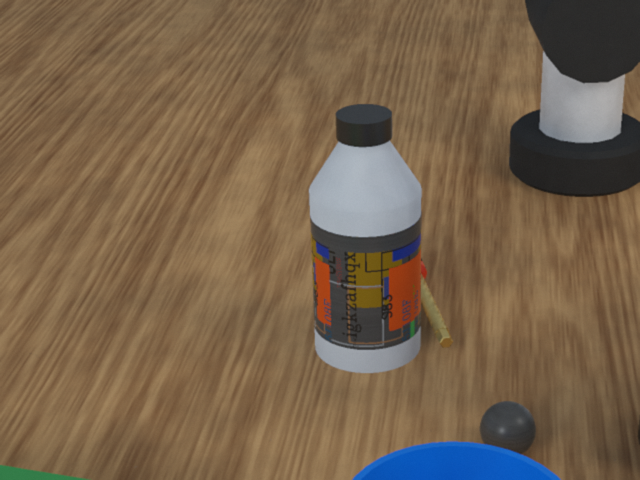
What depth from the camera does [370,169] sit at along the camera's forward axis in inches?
25.65

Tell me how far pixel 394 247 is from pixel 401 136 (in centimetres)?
35.6

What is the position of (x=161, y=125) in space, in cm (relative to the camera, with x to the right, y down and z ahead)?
(-13.3, -9.6, 104.6)

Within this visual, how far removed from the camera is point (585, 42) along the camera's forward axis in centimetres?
84.6

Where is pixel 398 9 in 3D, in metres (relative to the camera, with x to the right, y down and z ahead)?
(0.084, -0.247, 1.332)

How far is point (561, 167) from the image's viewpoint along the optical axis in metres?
0.882

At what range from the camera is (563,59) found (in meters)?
0.851

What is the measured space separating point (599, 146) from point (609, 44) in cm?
7.7

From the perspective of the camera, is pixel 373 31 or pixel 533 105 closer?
pixel 533 105

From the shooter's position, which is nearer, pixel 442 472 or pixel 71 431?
pixel 442 472

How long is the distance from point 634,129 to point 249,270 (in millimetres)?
312

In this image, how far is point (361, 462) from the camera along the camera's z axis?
0.621 meters

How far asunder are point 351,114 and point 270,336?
152 mm

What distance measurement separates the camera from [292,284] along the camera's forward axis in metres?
0.789

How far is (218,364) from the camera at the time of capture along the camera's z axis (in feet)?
2.319

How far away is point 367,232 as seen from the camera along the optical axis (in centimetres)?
65.5

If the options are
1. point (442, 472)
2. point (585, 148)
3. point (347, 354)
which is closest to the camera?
point (442, 472)
